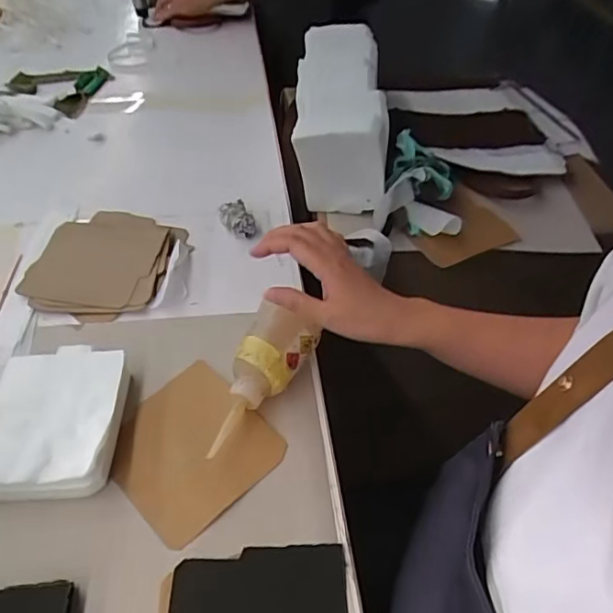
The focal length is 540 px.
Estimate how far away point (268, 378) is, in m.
0.467
